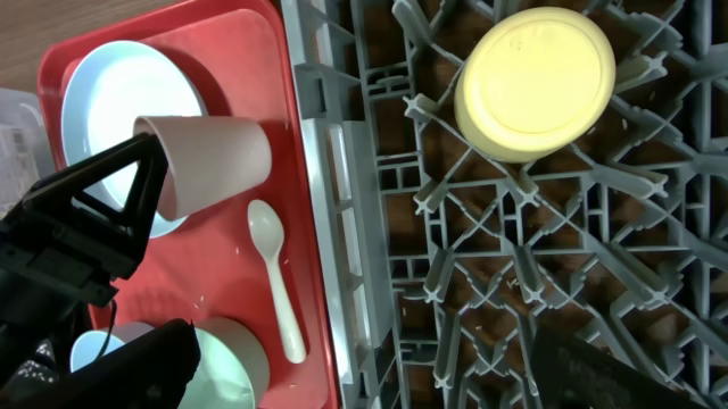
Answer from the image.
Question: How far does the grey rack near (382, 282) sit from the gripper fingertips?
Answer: approx. 18.4 cm

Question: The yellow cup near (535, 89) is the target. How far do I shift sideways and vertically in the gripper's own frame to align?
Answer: right: 6.9 cm and up: 5.2 cm

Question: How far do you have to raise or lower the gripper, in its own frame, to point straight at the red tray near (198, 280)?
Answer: down: 15.4 cm

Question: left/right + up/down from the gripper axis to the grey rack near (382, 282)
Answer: right: 1.6 cm and down: 9.7 cm

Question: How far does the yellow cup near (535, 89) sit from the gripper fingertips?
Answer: approx. 11.8 cm

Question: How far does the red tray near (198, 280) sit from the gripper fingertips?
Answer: approx. 32.5 cm

